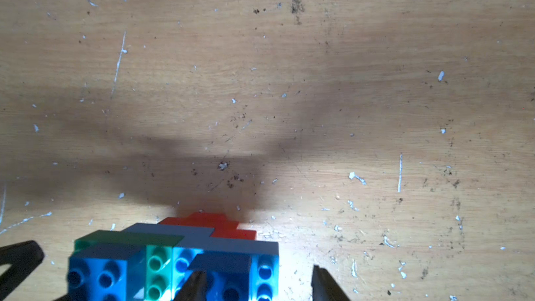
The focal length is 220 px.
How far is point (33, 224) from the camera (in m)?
0.215
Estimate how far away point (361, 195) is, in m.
0.195
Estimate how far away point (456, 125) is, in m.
0.190
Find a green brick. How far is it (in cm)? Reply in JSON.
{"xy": [101, 236], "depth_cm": 13.1}
